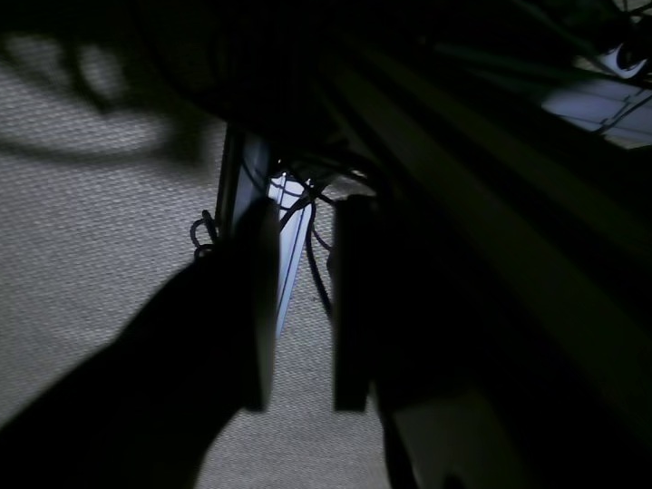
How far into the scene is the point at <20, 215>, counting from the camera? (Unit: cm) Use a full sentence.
In camera coordinates, the point at <20, 215> has a depth of 55.3 centimeters.
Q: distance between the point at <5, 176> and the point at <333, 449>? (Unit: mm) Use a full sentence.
Going straight from the point at <5, 176> to the point at <333, 449> covers 616 millimeters.
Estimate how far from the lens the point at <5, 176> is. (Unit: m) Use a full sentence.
Measured from the camera, the point at <5, 176> is 0.532 meters away.
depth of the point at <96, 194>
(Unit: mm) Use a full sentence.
The point at <96, 194> appears at a camera distance of 552 millimeters.
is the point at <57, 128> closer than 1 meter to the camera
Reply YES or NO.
YES
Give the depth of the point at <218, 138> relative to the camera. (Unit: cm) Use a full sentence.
The point at <218, 138> appears at a camera distance of 54.0 centimeters.
